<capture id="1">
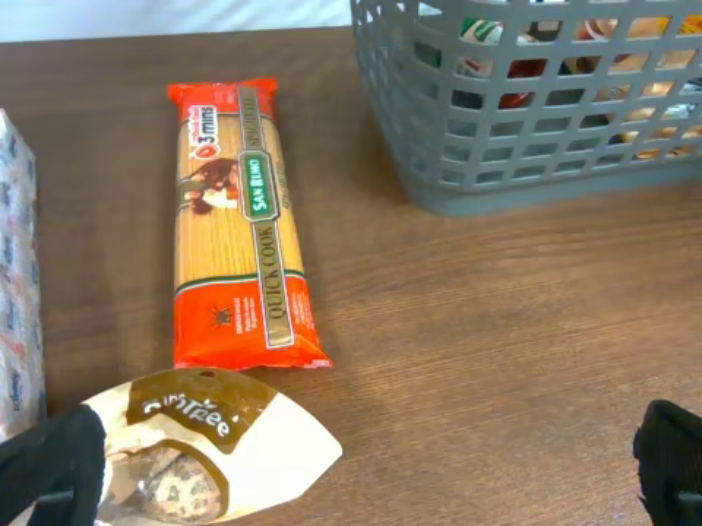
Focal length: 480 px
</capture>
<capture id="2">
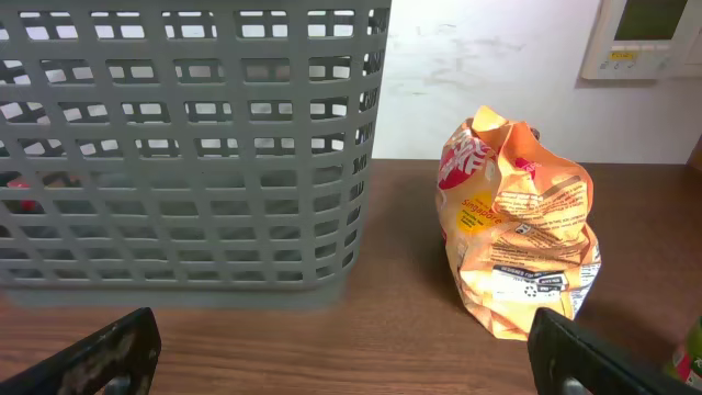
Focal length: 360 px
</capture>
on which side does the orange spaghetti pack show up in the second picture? right
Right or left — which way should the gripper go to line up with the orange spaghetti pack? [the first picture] left
